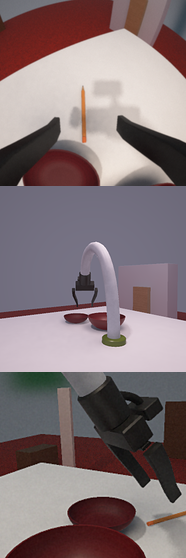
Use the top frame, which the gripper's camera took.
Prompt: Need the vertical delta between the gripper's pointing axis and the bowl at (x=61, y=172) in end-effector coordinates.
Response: Down: 11.0 centimeters.

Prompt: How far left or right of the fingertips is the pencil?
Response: Left: 0.6 centimeters.

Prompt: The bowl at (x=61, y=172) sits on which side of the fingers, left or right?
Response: Left.

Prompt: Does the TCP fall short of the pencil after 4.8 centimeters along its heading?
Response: Yes.

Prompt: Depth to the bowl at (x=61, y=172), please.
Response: Approximately 14.1 centimeters.

